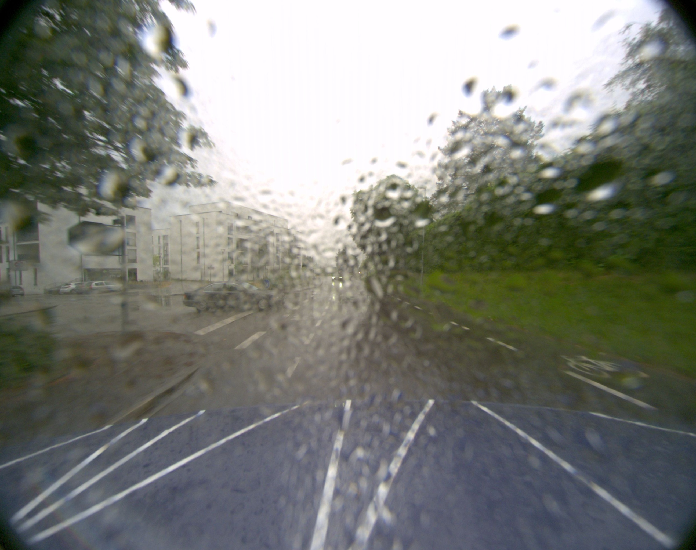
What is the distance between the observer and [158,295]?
23658 mm

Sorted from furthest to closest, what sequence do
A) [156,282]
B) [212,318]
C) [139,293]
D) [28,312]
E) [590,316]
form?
[156,282] → [139,293] → [28,312] → [212,318] → [590,316]

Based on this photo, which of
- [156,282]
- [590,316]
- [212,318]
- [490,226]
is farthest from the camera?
[156,282]

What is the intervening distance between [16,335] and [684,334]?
11192 millimetres

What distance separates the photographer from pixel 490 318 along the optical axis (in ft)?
27.1

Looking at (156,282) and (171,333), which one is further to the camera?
(156,282)

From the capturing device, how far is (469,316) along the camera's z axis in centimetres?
923

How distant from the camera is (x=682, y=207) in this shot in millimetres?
5763

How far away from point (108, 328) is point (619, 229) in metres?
17.7

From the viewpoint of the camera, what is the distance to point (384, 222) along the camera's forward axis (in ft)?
96.2

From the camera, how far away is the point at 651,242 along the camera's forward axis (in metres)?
6.26

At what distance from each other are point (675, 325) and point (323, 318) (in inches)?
352

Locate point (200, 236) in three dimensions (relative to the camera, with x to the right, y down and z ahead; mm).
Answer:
(-29064, -8023, 47831)

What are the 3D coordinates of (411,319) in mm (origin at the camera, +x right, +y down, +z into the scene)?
(2328, 1554, 9188)

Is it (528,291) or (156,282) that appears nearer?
(528,291)

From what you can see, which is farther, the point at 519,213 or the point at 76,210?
the point at 519,213

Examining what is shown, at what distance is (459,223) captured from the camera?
16.1 metres

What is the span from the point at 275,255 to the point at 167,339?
5718 centimetres

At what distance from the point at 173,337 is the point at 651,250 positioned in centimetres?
1297

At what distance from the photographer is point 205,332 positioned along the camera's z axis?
772 cm

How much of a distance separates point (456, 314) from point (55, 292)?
45680 millimetres

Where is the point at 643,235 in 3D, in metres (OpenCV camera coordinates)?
(7.99, -1.14, 6.64)

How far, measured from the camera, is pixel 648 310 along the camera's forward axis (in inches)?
218
